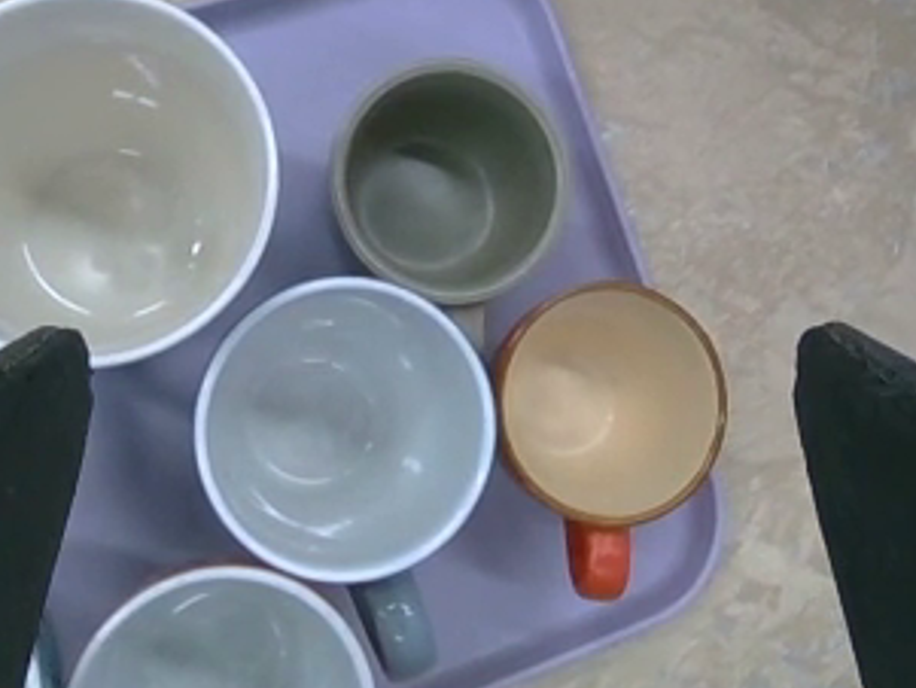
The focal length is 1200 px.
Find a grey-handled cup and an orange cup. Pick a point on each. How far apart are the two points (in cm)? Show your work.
Grey-handled cup: at (348, 424), depth ≈ 34.8 cm
Orange cup: at (613, 403), depth ≈ 36.4 cm
Offset in the image plane ≈ 7.9 cm
Depth offset = 36.4 − 34.8 = 1.6 cm
Straight-line distance = √(offset in the image plane² + depth offset²) = √(7.9² + 1.6²) = 8.1 cm
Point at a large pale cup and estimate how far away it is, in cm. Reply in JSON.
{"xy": [80, 168], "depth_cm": 34.7}
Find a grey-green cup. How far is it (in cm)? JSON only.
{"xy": [442, 181], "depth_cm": 36.8}
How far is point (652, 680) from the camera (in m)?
0.368
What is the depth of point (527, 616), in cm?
36.0
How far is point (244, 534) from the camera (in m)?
0.263
